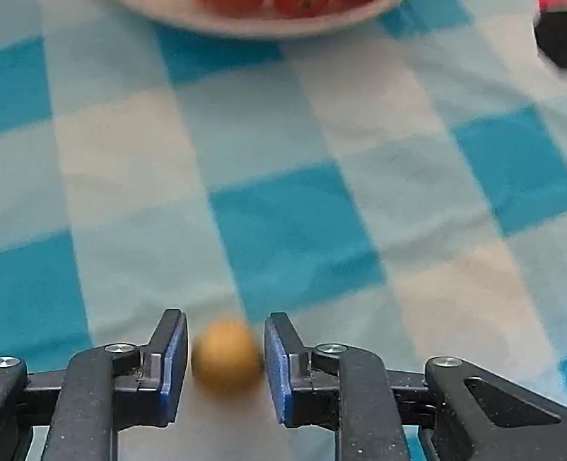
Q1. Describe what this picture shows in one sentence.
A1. A dark two-fingered gripper is positioned around a blurry, round, yellowish-brown object on a blue and white checked cloth, with part of a pale dish of red items at the top.

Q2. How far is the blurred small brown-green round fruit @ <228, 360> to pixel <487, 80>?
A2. 189 millimeters

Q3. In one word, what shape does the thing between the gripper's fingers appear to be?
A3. Round

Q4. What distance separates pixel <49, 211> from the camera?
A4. 201 millimeters

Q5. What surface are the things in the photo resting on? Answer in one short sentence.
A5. They are on a blue and white checked cloth.

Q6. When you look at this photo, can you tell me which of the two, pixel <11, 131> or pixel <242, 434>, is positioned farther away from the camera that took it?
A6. pixel <11, 131>

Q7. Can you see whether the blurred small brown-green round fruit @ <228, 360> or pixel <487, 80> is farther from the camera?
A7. pixel <487, 80>

